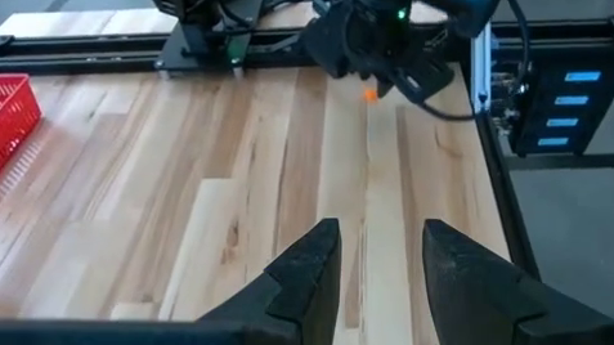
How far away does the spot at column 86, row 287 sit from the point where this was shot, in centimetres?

40.8 centimetres

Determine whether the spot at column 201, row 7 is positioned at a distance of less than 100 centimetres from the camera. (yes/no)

yes

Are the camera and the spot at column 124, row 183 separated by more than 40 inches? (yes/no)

no

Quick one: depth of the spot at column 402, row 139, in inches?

18.8 inches

